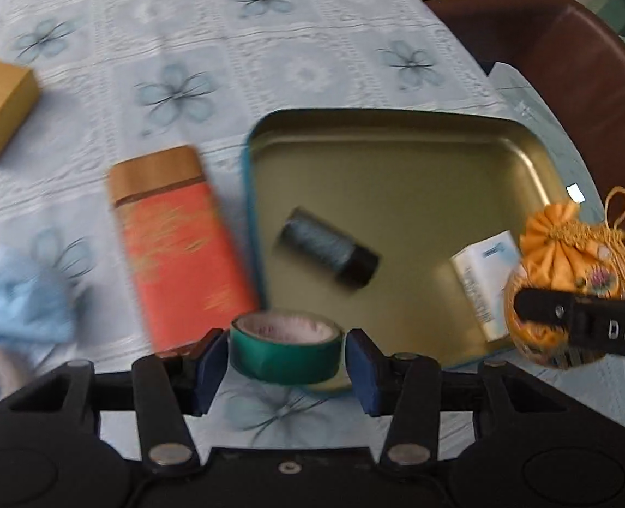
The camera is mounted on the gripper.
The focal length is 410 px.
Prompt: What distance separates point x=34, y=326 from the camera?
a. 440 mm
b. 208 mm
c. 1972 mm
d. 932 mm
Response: b.

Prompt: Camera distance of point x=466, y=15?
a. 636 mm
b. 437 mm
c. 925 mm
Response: a.

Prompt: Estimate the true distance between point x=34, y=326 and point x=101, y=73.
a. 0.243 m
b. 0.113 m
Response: a.

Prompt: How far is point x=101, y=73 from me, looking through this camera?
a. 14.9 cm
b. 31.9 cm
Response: b.

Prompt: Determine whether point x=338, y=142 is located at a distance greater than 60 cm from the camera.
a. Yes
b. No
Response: b.

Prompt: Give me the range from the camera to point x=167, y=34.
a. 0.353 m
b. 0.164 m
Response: a.

